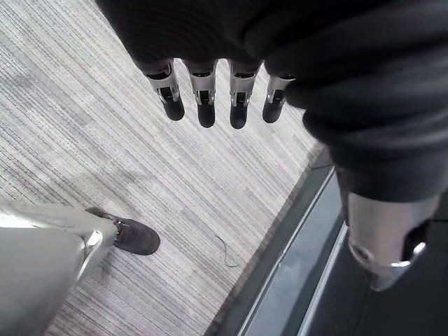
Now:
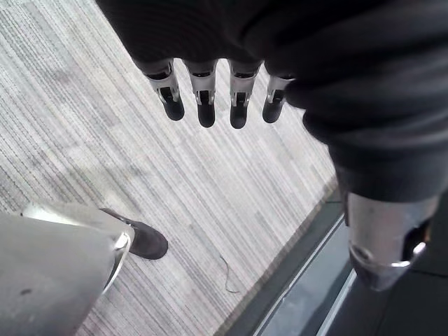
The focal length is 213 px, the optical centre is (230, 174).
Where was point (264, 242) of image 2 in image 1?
[256, 216]
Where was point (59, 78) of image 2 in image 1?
[20, 84]
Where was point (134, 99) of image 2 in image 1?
[102, 94]
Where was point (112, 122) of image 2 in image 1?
[84, 121]
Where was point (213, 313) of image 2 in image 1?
[216, 288]
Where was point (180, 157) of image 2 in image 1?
[161, 146]
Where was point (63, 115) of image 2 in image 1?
[32, 121]
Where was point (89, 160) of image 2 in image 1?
[67, 163]
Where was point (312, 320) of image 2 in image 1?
[309, 279]
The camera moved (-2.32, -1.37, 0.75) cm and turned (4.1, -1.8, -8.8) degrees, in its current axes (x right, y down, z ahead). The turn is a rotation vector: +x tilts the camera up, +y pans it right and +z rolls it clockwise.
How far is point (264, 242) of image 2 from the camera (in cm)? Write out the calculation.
In image 1: (256, 216)
Lens distortion: small
With the camera's turn undone = (256, 216) rotated by (-4.1, 1.8, 8.8) degrees = (255, 236)
Shift in x = 255 − 264 = -9 px, too small to triangulate
Depth ≈ 63.2 cm
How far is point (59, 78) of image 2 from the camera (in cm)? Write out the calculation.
In image 1: (20, 84)
Lens distortion: small
With the camera's turn undone = (20, 84) rotated by (-4.1, 1.8, 8.8) degrees = (53, 75)
Shift in x = 53 − 59 = -6 px, too small to triangulate
Depth ≈ 48.3 cm
